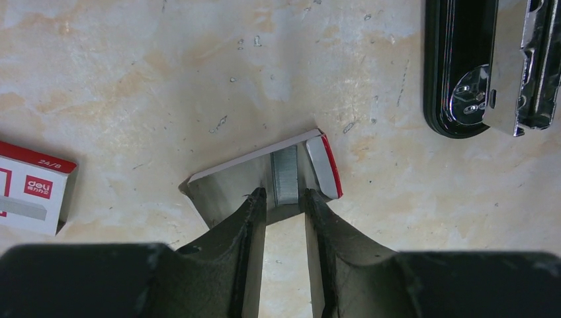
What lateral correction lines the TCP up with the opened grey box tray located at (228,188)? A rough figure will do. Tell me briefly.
Just about 29 millimetres left.
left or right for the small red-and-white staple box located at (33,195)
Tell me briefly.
Looks like left.
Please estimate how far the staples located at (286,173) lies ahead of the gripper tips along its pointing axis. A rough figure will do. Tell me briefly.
6 millimetres ahead.
